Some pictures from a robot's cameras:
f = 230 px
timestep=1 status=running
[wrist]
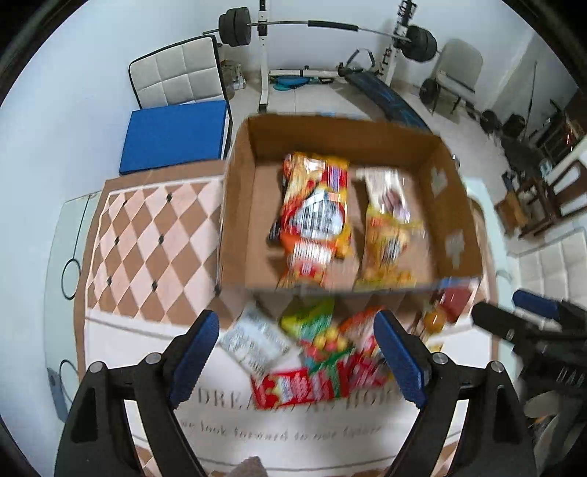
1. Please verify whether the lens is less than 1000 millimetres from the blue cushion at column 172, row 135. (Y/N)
Y
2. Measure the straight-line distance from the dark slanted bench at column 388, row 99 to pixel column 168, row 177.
Roughly 1654 millimetres.
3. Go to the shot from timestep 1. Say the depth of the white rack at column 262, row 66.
Close to 1348 millimetres.
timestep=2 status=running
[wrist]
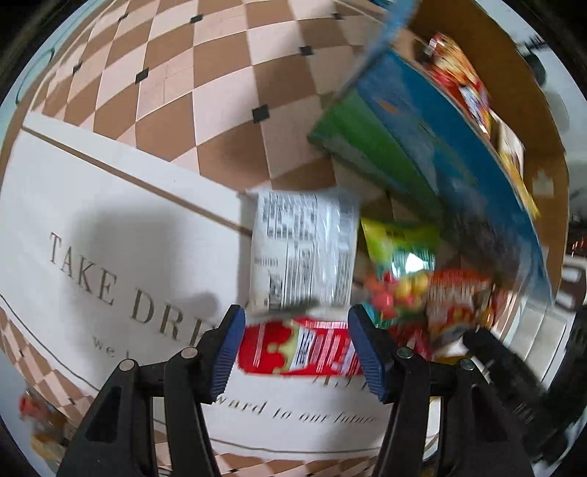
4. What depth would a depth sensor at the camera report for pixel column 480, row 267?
That's 193 millimetres.
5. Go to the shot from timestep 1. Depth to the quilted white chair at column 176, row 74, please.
That's 647 millimetres.
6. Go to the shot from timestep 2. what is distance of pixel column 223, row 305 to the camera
Depth: 145 millimetres.
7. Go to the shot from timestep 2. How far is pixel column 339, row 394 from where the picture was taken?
It's about 173 millimetres away.
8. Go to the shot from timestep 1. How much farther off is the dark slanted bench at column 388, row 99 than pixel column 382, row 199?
995 millimetres behind.
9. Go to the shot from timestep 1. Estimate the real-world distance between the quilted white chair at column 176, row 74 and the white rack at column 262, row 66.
My estimate is 1020 millimetres.
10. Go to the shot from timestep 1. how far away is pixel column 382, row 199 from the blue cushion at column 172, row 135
Roughly 768 millimetres in a straight line.
